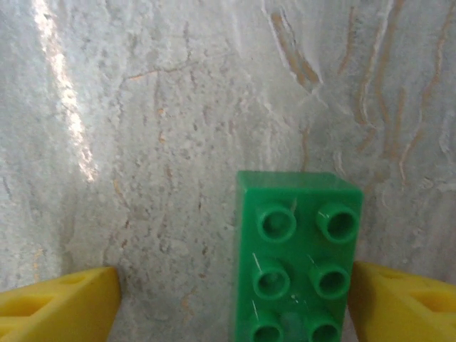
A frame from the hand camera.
**Question:** In the wrist camera's image, what's the vertical gap between the smaller green brick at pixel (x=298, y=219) and the gripper's pointing direction? I need it in m.
**Answer:** 0.030 metres up.

**Question:** How much distance separates the camera from the smaller green brick? I need it in m.
**Answer:** 0.072 metres.

**Question:** Which way, and how far, should the hand shift sideways to be centered on the smaller green brick? I need it in m.
**Answer:** 0.017 metres to the right.

